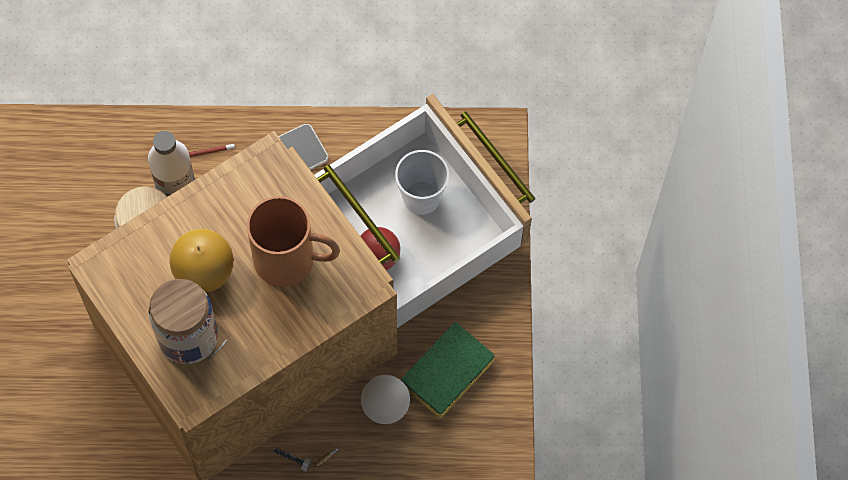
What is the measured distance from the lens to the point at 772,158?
218.3 cm

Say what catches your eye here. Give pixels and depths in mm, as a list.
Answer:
- bottle (169,163): 2636 mm
- sponge (448,370): 2653 mm

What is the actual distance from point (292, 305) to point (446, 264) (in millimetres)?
326

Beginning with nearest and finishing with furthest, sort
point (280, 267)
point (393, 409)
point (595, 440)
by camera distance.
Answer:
point (280, 267)
point (393, 409)
point (595, 440)

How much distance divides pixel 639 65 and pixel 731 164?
119.3 cm

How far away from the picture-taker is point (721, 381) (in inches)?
99.37

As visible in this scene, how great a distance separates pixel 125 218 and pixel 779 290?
961 mm

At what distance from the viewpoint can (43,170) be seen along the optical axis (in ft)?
9.153

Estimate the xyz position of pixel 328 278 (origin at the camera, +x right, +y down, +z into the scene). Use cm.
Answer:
(-12.3, 4.9, 248.1)

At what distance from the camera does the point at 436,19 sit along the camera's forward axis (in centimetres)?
366.0

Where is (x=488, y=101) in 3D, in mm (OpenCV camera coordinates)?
(120, -258, 3595)

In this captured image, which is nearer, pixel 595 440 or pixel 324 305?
pixel 324 305

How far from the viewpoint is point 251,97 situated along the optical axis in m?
3.592

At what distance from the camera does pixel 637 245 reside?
11.437ft

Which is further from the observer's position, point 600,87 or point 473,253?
point 600,87

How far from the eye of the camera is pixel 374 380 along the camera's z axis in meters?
2.614

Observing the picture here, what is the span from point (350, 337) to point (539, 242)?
1.039 metres

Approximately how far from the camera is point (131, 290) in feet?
8.110
